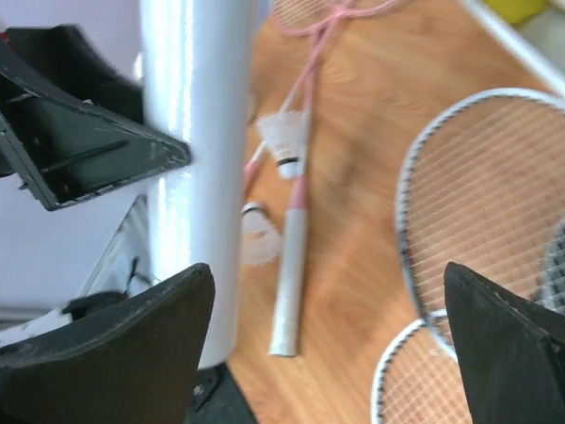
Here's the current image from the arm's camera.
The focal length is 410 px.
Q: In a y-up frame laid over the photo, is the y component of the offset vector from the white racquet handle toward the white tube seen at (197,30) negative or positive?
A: Positive.
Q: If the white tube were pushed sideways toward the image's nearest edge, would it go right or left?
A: Left.
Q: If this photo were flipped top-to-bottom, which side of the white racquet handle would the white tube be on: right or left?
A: Left.
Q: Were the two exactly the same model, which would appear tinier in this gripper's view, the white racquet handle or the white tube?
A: The white racquet handle.
